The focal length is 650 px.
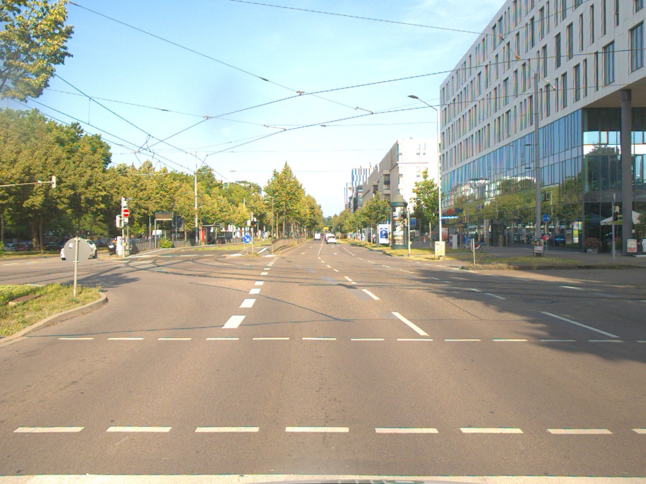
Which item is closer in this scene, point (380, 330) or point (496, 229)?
point (380, 330)

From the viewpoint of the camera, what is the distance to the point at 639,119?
164ft

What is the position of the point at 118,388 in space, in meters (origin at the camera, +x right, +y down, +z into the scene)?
(-2.03, 1.39, 6.56)

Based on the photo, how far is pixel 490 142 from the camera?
77.3 m

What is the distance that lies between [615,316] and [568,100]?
1762 inches

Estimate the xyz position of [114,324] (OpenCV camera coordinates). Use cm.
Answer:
(-351, 132, 1109)

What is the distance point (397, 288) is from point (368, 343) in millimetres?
8650

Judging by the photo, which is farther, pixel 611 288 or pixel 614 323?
pixel 611 288

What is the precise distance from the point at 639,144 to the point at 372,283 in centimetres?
3901

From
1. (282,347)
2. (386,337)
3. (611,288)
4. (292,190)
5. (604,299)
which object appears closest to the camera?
(282,347)

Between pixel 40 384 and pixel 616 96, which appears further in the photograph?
pixel 616 96

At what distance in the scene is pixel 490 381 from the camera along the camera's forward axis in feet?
22.6

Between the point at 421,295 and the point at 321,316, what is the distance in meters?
4.55

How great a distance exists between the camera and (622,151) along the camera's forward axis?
4356cm

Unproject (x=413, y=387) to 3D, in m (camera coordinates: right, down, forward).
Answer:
(0.91, 1.40, 6.56)

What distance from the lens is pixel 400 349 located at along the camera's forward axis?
8.72 m

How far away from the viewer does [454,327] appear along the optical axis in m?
10.7

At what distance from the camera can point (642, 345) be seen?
903cm

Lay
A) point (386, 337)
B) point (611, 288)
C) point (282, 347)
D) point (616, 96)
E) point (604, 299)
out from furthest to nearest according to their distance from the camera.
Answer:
point (616, 96) > point (611, 288) > point (604, 299) > point (386, 337) > point (282, 347)

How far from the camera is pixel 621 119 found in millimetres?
43573

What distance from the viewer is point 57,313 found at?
38.1ft

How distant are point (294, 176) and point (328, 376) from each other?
230 feet

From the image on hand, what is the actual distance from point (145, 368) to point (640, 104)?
1976 inches
